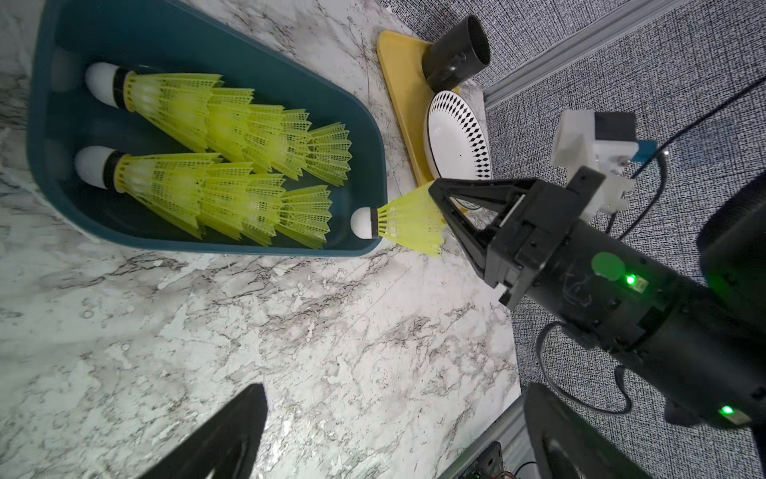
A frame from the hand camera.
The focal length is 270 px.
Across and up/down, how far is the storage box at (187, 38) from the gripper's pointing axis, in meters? left 0.155m, up 0.127m
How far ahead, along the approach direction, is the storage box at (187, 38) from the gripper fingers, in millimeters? 186mm
